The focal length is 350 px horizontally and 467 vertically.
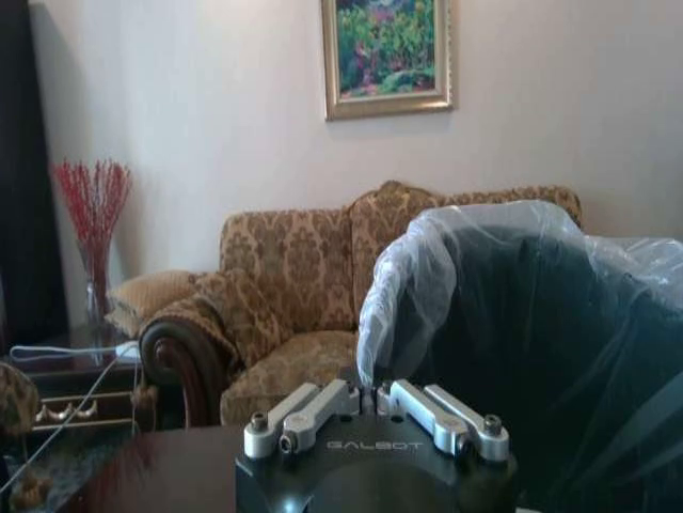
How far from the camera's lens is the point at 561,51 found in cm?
221.1

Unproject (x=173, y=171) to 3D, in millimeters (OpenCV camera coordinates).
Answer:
(-1129, -427, 2263)

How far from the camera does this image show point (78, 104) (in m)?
2.25

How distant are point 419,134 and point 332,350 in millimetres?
1249

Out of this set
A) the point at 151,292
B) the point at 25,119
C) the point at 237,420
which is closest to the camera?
the point at 237,420

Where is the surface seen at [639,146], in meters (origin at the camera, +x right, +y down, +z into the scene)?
(1.902, -0.540, 2.231)

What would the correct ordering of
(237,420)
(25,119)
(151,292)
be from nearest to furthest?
1. (237,420)
2. (151,292)
3. (25,119)

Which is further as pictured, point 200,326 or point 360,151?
point 360,151

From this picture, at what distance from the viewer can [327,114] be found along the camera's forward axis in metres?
2.23

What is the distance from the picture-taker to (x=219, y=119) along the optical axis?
2.25 metres

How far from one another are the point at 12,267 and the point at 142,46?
124.6cm

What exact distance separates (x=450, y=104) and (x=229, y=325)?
1673 mm

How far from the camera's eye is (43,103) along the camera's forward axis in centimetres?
223.9

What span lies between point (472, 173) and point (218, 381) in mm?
1768

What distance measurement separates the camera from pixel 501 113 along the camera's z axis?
2.23m

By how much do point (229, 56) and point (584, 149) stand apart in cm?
233.4

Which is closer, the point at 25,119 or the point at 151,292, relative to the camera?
the point at 151,292

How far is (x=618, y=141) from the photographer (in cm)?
223.1

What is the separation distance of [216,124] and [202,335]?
1243 millimetres

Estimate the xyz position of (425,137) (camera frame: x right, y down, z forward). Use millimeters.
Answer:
(513, -589, 2246)

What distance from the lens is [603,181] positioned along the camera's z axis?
224.3 cm

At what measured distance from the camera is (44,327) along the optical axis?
214.7 cm

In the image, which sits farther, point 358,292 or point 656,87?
point 656,87
